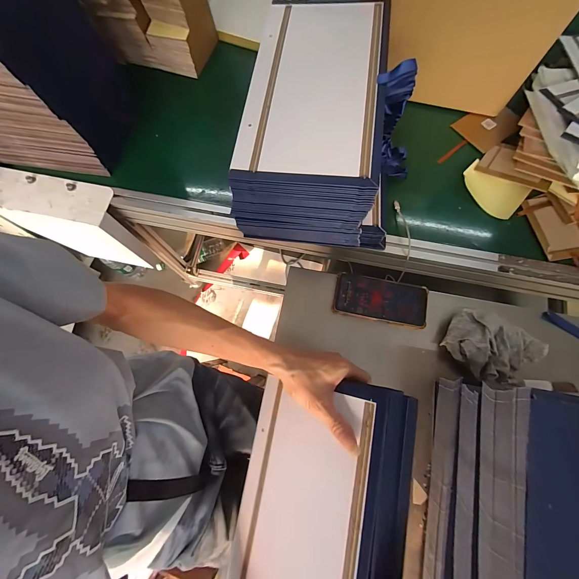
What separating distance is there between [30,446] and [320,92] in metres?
0.700

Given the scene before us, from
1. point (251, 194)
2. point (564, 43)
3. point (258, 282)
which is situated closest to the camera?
point (251, 194)

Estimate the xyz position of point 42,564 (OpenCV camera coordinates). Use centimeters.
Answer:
(-18.1, 20.2, 20.9)

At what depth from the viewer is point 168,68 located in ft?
2.402

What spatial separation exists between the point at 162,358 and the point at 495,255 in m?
0.680

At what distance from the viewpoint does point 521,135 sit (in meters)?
0.598

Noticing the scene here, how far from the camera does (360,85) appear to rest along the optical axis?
0.561 m

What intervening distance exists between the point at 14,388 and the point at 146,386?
0.844 feet

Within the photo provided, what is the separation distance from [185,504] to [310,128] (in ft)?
2.465

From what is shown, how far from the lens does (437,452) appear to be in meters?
0.437

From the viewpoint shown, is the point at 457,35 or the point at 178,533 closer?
the point at 178,533

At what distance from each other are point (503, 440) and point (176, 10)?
38.25 inches

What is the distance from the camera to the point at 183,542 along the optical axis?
1.492 ft

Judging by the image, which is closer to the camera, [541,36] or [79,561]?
[79,561]

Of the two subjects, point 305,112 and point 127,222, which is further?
point 127,222

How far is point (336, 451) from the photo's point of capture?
64.4cm

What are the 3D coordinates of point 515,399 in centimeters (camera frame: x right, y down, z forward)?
(25.9, 12.5, 32.6)

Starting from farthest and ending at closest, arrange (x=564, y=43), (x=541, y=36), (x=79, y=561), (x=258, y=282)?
1. (x=258, y=282)
2. (x=564, y=43)
3. (x=541, y=36)
4. (x=79, y=561)

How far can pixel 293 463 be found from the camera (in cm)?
63.0

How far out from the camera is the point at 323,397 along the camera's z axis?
345 millimetres

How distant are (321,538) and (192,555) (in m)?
0.206

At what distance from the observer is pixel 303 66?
569 mm

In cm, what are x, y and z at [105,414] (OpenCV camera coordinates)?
(-18.6, 12.6, 28.8)
